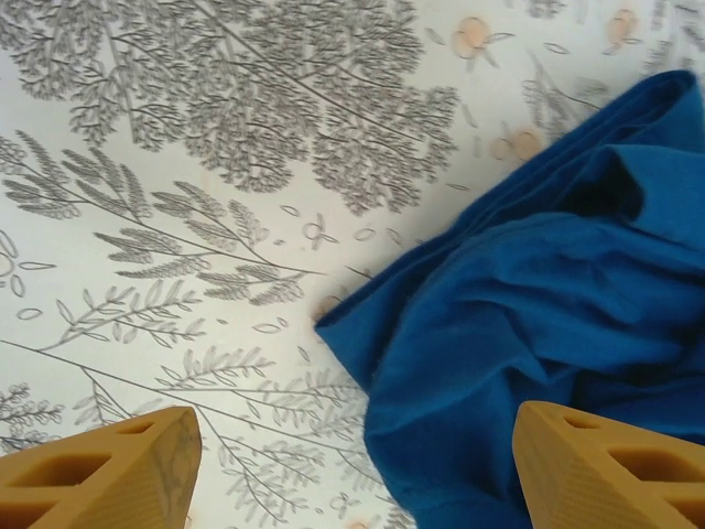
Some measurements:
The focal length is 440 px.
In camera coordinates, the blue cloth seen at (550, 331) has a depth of 6.6 in.
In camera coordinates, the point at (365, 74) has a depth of 5.9 in.
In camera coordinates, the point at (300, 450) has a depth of 7.0 in.
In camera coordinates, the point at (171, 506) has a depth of 3.2 in.
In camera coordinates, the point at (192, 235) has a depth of 5.7 in.
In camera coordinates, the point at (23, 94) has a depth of 4.8 in.
